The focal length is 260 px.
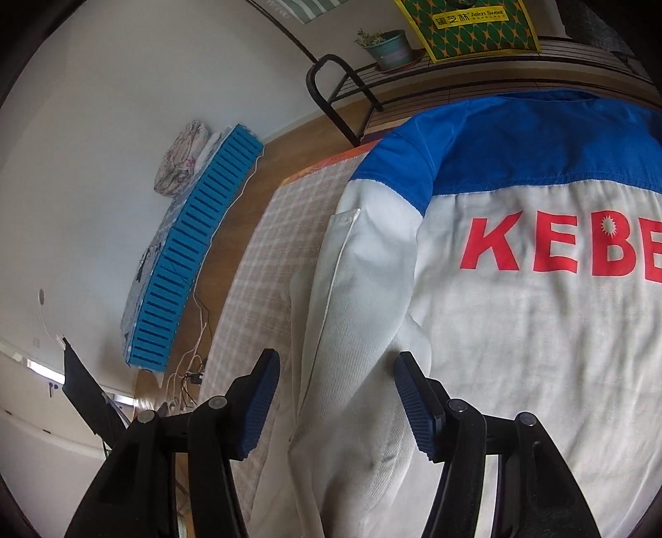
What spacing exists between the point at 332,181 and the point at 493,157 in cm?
24.8

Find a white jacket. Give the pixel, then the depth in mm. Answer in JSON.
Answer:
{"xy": [516, 352], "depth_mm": 132}

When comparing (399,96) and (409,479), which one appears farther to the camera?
(399,96)

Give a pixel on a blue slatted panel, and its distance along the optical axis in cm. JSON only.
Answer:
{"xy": [194, 248], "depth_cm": 145.9}

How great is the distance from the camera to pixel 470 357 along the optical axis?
15.3 centimetres

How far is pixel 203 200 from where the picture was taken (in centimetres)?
145.6

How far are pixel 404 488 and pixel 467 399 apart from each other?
0.08m

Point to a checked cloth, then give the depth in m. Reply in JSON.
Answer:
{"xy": [281, 257], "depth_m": 0.385}

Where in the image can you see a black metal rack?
[331,95]

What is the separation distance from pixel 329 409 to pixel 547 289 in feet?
0.53

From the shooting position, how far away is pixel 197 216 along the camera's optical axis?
1.45 meters

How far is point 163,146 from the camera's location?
1617 millimetres

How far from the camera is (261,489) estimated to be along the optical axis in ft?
0.76

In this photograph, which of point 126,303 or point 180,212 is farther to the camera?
point 126,303

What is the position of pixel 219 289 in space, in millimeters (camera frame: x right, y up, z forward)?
(-567, -6, 1190)

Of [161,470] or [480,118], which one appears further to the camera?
[480,118]

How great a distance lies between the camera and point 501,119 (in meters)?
0.18

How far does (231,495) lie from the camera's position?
41 mm

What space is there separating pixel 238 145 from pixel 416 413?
6.385ft

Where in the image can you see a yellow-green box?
(467,25)

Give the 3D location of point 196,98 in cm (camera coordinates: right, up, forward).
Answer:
(-97.2, 135.5, 124.4)

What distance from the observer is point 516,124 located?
0.17m

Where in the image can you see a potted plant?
(387,45)
